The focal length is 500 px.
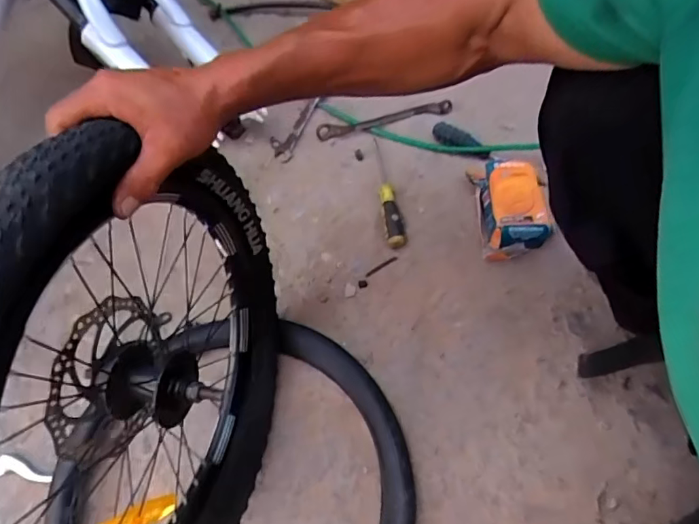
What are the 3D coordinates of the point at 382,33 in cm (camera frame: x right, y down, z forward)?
(2.6, -17.8, 38.9)

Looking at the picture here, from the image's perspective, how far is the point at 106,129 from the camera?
33.7 centimetres

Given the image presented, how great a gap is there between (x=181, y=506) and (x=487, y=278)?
47.6cm

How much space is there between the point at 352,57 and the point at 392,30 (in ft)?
0.121

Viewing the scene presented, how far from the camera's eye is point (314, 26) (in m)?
0.382

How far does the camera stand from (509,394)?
2.153ft

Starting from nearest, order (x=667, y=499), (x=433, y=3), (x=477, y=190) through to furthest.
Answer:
(x=433, y=3)
(x=667, y=499)
(x=477, y=190)

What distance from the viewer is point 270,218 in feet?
2.541

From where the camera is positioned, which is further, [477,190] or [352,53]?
[477,190]

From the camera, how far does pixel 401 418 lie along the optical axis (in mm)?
644

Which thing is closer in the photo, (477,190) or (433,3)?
(433,3)

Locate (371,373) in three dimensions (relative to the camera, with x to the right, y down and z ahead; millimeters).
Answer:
(30, 150, 671)

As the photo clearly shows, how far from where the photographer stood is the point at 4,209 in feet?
0.881

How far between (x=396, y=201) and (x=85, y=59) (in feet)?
1.821

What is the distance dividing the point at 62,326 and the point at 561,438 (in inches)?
27.87

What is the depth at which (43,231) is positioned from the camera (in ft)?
0.936

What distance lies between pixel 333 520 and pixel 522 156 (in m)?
0.581

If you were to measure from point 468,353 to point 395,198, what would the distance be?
259 millimetres

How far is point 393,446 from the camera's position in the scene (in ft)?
2.051

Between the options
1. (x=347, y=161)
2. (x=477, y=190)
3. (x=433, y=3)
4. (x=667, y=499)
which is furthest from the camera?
(x=347, y=161)

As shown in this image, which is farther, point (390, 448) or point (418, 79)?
point (390, 448)

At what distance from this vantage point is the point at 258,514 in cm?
61.4

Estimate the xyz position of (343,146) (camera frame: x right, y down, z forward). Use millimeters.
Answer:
(-10, -191, 826)
